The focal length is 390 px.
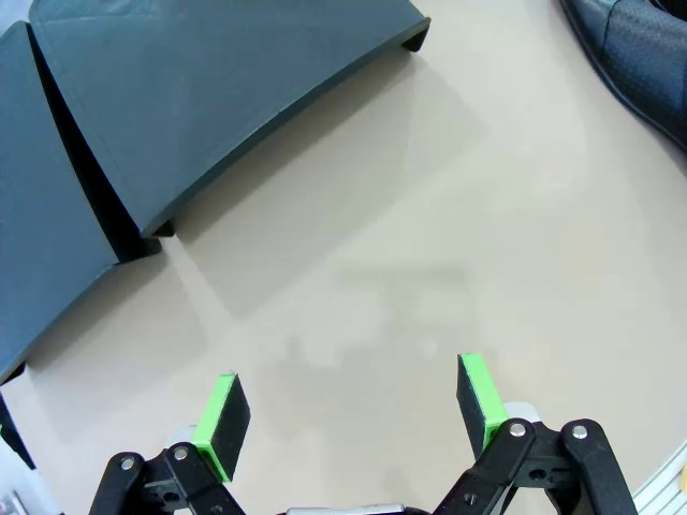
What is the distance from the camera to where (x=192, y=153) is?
0.203m

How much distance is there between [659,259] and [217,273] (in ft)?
1.053

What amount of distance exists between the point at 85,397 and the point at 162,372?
0.097 meters

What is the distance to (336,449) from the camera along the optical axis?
0.789ft

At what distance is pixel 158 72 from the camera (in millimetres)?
198

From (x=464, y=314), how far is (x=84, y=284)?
0.242 meters

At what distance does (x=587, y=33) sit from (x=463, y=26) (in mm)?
102

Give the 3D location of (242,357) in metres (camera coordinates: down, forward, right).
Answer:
(0.064, 0.256, -0.070)

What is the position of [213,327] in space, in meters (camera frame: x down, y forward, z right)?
(0.045, 0.261, -0.092)

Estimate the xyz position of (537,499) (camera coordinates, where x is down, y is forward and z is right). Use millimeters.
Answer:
(165, 214, 135)

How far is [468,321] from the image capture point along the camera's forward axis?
23.6cm

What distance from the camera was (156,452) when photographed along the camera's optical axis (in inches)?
10.23

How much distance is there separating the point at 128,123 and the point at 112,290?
14.3cm

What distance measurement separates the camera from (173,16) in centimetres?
19.5

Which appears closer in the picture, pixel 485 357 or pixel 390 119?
pixel 485 357

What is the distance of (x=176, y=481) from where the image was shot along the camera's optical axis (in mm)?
88

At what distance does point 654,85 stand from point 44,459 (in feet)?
2.070

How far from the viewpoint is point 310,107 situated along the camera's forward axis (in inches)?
10.46

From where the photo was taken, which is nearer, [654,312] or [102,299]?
[654,312]

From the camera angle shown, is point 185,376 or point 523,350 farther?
point 185,376

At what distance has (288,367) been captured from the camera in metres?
0.250
